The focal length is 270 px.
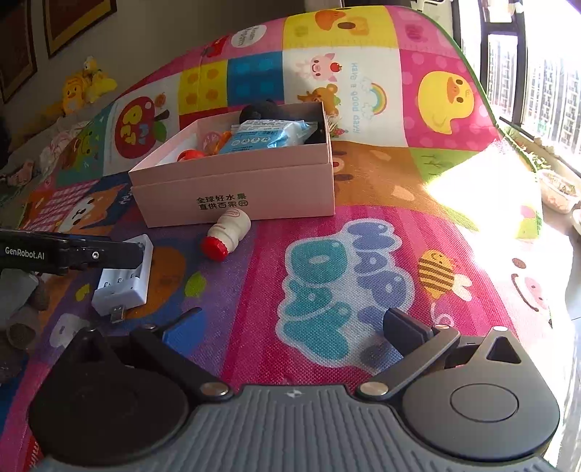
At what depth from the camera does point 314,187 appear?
222 millimetres

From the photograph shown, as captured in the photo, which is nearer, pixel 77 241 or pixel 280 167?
pixel 77 241

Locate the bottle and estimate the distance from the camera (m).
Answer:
[227,232], 0.205 m

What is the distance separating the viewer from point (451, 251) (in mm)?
198

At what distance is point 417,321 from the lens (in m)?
0.103

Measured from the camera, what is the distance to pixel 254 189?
22.6 centimetres

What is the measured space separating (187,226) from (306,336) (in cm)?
17.3

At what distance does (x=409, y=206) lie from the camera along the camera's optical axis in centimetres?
24.9

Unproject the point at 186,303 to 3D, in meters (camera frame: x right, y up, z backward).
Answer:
(-0.077, -0.043, -0.182)

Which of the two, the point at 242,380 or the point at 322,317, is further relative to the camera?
the point at 322,317

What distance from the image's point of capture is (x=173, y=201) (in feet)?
0.788

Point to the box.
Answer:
(235, 184)

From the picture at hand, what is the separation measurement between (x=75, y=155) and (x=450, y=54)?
0.819 metres

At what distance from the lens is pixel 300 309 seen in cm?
16.7

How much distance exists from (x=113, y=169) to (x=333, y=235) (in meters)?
0.493

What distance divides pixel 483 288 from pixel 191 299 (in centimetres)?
21.9

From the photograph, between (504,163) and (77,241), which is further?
(504,163)

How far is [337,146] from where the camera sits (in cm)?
37.1

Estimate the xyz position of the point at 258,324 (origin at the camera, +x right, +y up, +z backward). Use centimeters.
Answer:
(-2.2, -4.9, -16.3)
